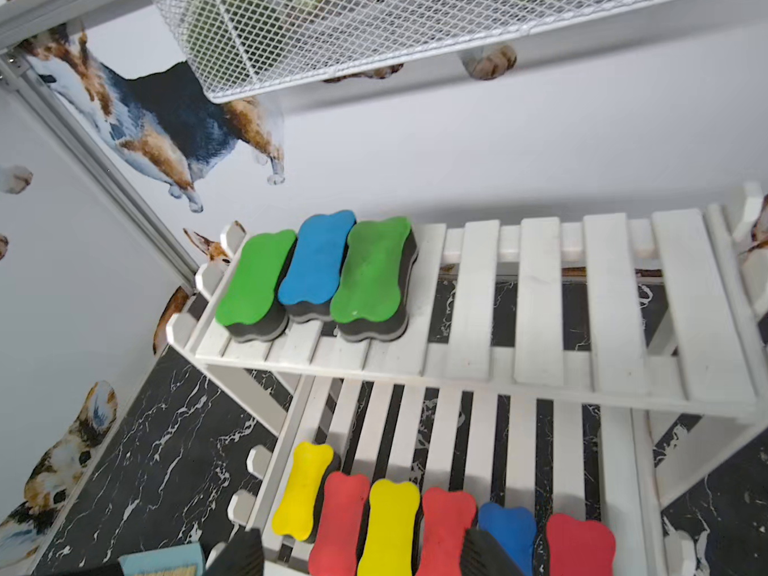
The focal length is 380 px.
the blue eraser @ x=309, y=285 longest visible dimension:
7.1 cm.
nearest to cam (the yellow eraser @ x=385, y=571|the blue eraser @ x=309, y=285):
The blue eraser.
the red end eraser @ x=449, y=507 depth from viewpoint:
26.7 cm.
